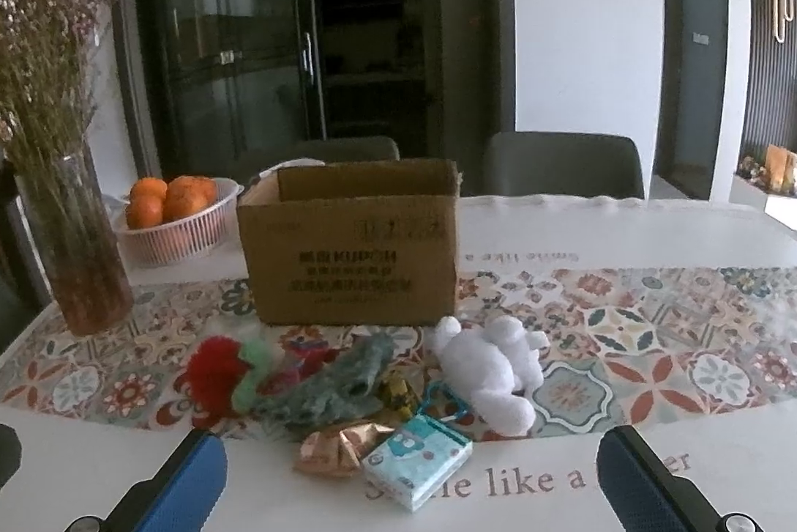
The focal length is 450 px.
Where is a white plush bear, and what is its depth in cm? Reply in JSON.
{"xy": [492, 363], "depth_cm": 37.5}
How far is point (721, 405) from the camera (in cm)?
36.3
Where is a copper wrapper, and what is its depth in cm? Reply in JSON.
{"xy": [329, 451], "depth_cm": 33.0}
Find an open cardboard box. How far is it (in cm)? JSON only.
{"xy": [351, 250], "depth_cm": 45.9}
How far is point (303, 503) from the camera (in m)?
0.32
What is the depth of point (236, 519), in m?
0.30
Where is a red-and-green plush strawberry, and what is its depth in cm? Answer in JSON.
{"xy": [220, 371], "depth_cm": 38.2}
